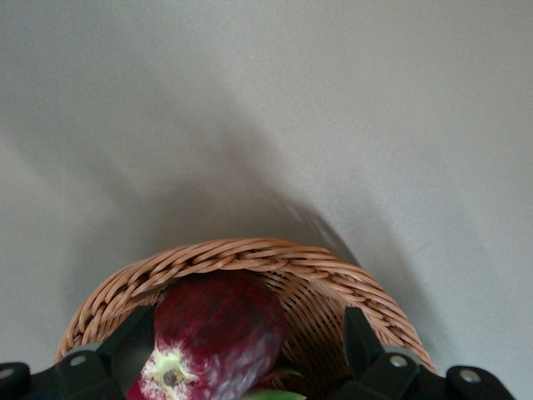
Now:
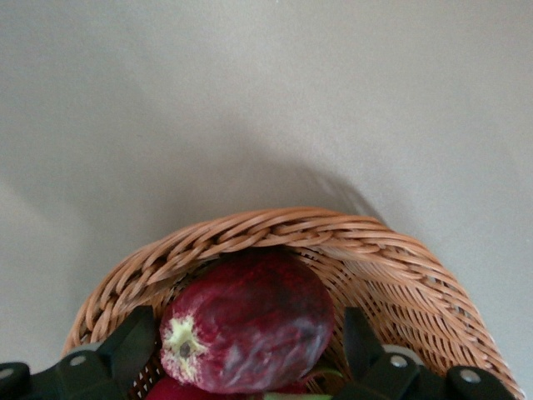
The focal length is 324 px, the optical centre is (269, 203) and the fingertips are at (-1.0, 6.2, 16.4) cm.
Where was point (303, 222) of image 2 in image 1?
[265, 250]
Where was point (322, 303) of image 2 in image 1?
[280, 318]
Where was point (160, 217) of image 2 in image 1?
[148, 233]
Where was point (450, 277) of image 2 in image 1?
[390, 301]
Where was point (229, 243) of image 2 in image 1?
[201, 266]
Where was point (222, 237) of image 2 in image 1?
[196, 260]
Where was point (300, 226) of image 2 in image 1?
[262, 253]
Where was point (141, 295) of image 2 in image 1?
[127, 304]
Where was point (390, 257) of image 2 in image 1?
[338, 283]
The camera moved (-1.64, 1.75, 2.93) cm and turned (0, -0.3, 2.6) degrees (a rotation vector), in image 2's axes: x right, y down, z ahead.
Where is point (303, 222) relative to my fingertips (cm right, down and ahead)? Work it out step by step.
Same point in image 1: (265, 250)
Lens distortion: small
Corrected for the turn = (265, 250) rotated by (0, 0.3, -2.6) degrees = (269, 250)
Parallax in x = 269 - 303 = -34 px
Pixels from centre = 269 - 269 = 0 px
Depth = (focal length * move right - pixels from centre * move ahead) / parallax = (324 * (-1.64) - 0 * 2.93) / (-34) = (-531.36 - 0) / (-34) = -531.36 / (-34) = 15.6 cm
Right of the camera = (x - centre x) * depth / focal length = (303 - 269) * 15.6 / 324 = 1.6 cm
Down from the camera = (y - centre y) * depth / focal length = (222 - 203) * 15.6 / 324 = 0.9 cm
Offset = (right, down, depth) - fingertips = (1.6, 0.9, 15.6) - (-1.0, 6.2, 16.4) = (2.6, -5.3, -0.8) cm
If I closed now, would that point be between the fingertips? no
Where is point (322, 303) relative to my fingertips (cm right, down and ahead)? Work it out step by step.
Same point in image 1: (280, 318)
Lens distortion: small
Corrected for the turn = (280, 318) rotated by (0, 0.3, -2.6) degrees = (287, 317)
Parallax in x = 287 - 322 = -35 px
Pixels from centre = 287 - 269 = 18 px
Depth = (focal length * move right - pixels from centre * move ahead) / parallax = (324 * (-1.64) - 18 * 2.93) / (-35) = (-531.36 - 52.74) / (-35) = -584.1 / (-35) = 16.7 cm
Right of the camera = (x - centre x) * depth / focal length = (322 - 269) * 16.7 / 324 = 2.7 cm
Down from the camera = (y - centre y) * depth / focal length = (303 - 203) * 16.7 / 324 = 5.2 cm
Offset = (right, down, depth) - fingertips = (2.7, 5.2, 16.7) - (-1.0, 6.2, 16.4) = (3.7, -1.0, 0.3) cm
If I closed now, would that point be between the fingertips? maybe
